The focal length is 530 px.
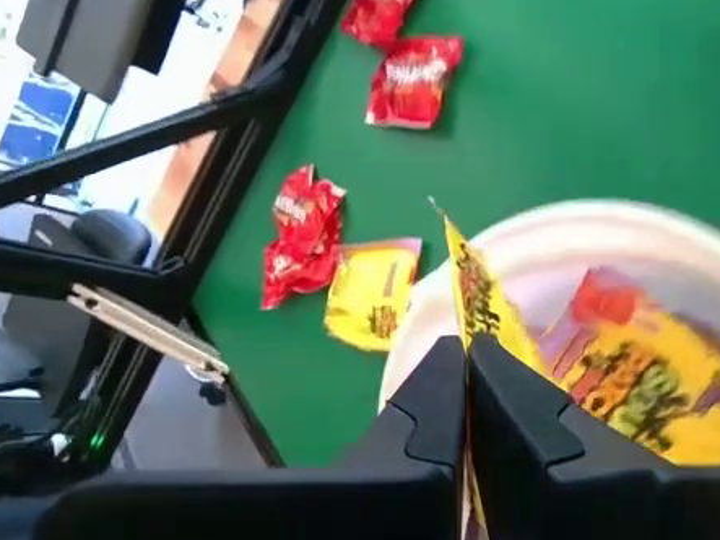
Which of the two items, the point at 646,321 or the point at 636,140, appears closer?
the point at 646,321

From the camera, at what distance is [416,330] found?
0.20 m

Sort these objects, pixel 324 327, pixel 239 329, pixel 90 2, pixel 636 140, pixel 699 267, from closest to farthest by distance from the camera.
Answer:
pixel 699 267, pixel 636 140, pixel 324 327, pixel 239 329, pixel 90 2

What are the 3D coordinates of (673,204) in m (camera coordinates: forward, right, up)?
(0.246, 0.156, 0.033)

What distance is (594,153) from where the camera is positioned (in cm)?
28.0

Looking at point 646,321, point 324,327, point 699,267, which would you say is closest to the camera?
point 699,267

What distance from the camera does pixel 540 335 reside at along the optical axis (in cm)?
21.2

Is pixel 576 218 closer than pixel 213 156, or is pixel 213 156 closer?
pixel 576 218

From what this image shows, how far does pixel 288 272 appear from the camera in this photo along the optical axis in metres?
0.43

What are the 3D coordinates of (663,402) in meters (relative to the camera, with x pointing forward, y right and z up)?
(0.167, 0.102, -0.045)

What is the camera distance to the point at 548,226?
173 mm

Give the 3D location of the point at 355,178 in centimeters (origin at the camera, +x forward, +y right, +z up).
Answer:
(41.6, -0.3, 7.2)

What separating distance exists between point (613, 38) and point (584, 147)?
0.215 ft

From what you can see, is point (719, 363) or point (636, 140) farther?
point (636, 140)

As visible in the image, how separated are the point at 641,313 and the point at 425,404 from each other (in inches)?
5.73

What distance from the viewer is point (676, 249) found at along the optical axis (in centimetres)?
15.2

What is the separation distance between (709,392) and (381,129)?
11.96 inches

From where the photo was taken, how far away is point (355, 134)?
42.7 cm

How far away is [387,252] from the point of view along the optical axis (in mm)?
366

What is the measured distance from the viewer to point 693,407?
161 mm

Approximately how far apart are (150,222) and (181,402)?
167.1cm

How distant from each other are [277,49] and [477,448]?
19.83 inches

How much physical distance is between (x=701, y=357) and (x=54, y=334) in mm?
1501
